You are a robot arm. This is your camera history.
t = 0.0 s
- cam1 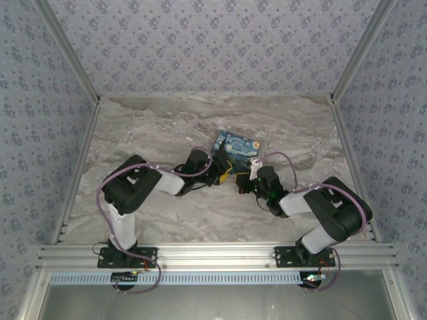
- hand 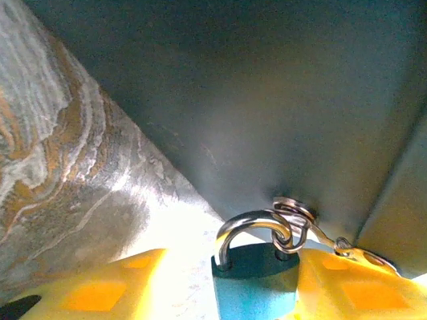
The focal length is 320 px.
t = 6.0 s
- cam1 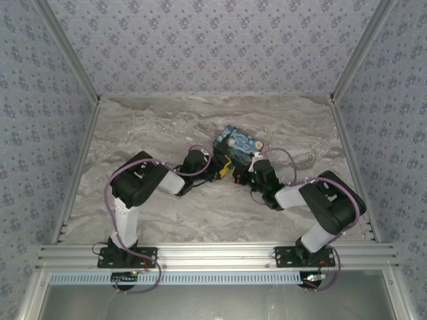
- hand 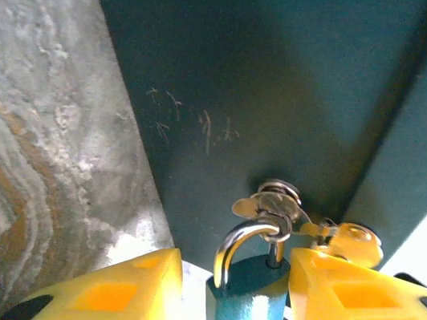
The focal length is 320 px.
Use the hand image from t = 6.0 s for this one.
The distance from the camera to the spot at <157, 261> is 3 inches.
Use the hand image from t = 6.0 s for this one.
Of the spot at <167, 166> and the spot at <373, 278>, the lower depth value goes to the spot at <373, 278>.
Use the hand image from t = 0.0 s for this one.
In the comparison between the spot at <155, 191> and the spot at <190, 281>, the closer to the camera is the spot at <155, 191>.
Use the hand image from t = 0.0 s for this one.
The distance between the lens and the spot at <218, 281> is 4 inches.
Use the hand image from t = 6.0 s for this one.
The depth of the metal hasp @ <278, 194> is 3 inches.
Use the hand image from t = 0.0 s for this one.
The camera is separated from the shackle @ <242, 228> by 4 inches.
